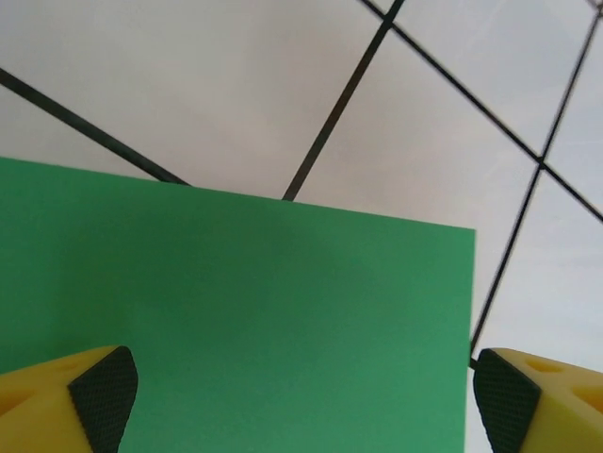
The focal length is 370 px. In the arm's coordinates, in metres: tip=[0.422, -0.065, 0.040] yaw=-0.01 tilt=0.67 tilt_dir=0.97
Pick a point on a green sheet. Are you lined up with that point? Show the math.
Green sheet: pixel (287, 327)
Spot straight below the gripper: (265, 339)
Error right in the picture ≈ 0.008 m
Error up in the picture ≈ 0.003 m
Picture right, in the arm's axes = (cos(yaw), sin(yaw)) = (cos(-0.01), sin(-0.01)) = (1.000, -0.010)
Picture up, in the arm's axes = (-sin(yaw), cos(yaw)) = (0.010, 1.000)
Move = error right × picture right + error up × picture up = 0.008 × (1.000, -0.010) + 0.003 × (0.010, 1.000) = (0.008, 0.003) m
New position = tip + move = (0.422, -0.065) + (0.008, 0.003) = (0.430, -0.062) m
Length of the move = √(0.008² + 0.003²) = 0.009 m
Lined up (within 0.02 m)? 0.009 < 0.02, so yes
